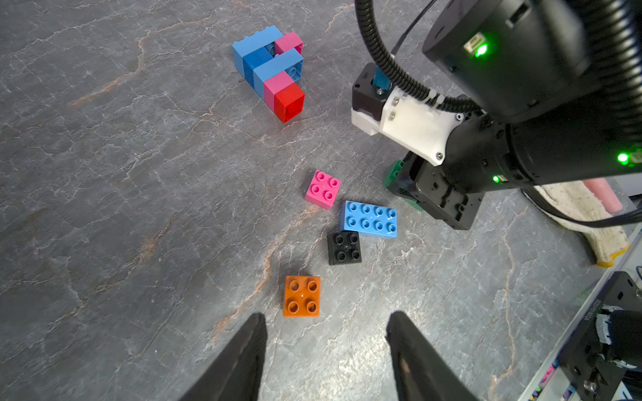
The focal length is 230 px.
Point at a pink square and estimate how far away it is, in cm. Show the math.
Position in the image: (324, 185)
Edge pixels: (316, 205), (329, 175)
Apparent size = √((329 - 316)² + (205 - 175)²) = 33 px
True size ≈ 3.5 cm
Depth = focal length × true size / apparent size = 230 × 3.5 / 33 = 24.4 cm
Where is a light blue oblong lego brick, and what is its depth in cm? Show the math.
Position in the image: (250, 43)
Edge pixels: (235, 65), (269, 26)
Apparent size = √((269 - 235)² + (65 - 26)²) = 52 px
True size ≈ 6.3 cm
Depth = focal length × true size / apparent size = 230 × 6.3 / 52 = 27.9 cm
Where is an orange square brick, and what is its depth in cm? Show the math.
Position in the image: (302, 305)
Edge pixels: (284, 296), (319, 297)
Apparent size = √((319 - 284)² + (297 - 296)²) = 35 px
True size ≈ 3.1 cm
Depth = focal length × true size / apparent size = 230 × 3.1 / 35 = 20.4 cm
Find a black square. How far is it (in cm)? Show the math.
Position in the image: (344, 247)
Edge pixels: (328, 249), (360, 246)
Apparent size = √((360 - 328)² + (249 - 246)²) = 32 px
True size ≈ 3.5 cm
Depth = focal length × true size / apparent size = 230 × 3.5 / 32 = 25.2 cm
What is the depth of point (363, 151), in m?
0.304
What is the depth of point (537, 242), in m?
0.328
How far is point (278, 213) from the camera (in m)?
0.256
